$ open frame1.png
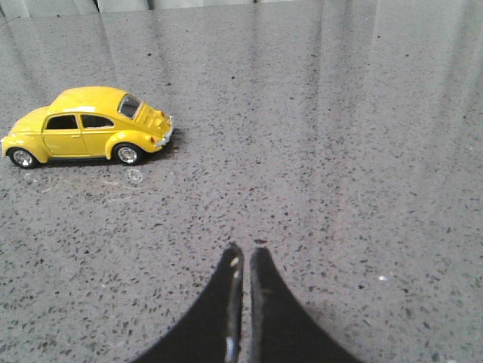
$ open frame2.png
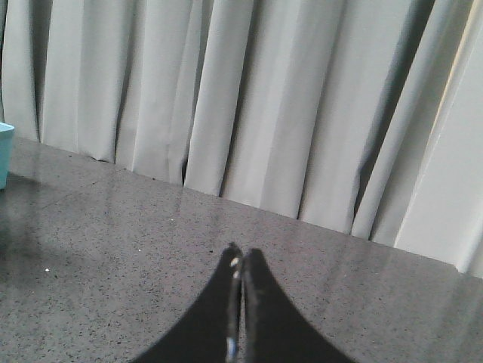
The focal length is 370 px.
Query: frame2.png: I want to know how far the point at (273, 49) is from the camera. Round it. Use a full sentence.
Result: From where the picture was taken, the point at (273, 49) is about 0.66 m away.
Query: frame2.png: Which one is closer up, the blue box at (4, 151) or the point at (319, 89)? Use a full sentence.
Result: Of the point at (319, 89) and the blue box at (4, 151), the one nearer the lens is the blue box at (4, 151).
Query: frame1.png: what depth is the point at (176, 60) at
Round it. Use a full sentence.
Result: Measured from the camera, the point at (176, 60) is 0.39 m away.
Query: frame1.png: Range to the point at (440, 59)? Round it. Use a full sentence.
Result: The camera is separated from the point at (440, 59) by 0.35 m.
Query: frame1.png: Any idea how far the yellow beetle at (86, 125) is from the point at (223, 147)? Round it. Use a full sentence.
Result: Going straight from the yellow beetle at (86, 125) to the point at (223, 147) covers 0.09 m.
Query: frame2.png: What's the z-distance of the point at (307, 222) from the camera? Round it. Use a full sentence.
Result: The camera sees the point at (307, 222) at a depth of 0.75 m.
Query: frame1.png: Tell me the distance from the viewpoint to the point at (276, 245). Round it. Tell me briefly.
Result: The point at (276, 245) is at a depth of 0.18 m.
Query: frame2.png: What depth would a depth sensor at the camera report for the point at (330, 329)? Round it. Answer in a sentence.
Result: The distance from the camera to the point at (330, 329) comes out to 0.45 m.
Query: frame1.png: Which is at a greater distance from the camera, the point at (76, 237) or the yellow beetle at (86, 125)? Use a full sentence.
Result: Comparing the yellow beetle at (86, 125) and the point at (76, 237), the more distant object is the yellow beetle at (86, 125).
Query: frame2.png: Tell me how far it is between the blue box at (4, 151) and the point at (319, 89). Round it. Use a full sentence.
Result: The vector from the blue box at (4, 151) to the point at (319, 89) has a length of 0.53 m.
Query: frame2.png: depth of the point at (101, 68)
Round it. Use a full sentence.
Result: The estimated depth of the point at (101, 68) from the camera is 0.74 m.
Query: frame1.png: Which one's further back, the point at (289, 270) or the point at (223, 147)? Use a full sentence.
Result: Ranking the point at (289, 270) and the point at (223, 147) by depth, the farther comes out as the point at (223, 147).
